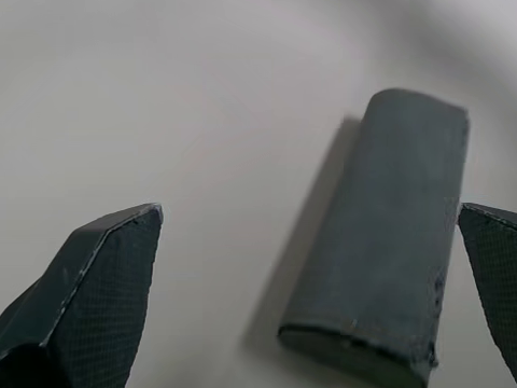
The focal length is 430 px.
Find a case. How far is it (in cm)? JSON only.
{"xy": [391, 235], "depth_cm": 17.2}
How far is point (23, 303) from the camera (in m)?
0.060
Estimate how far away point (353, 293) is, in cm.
15.3
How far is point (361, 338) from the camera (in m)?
0.142
